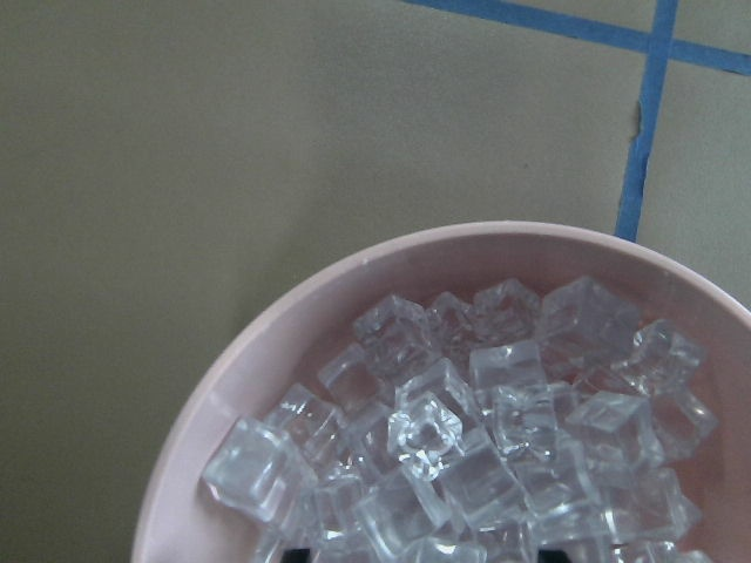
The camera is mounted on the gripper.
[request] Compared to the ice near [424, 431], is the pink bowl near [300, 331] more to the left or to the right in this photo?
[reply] left
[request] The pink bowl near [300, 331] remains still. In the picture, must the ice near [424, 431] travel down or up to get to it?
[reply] up
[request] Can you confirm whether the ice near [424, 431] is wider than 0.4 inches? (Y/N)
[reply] Y.
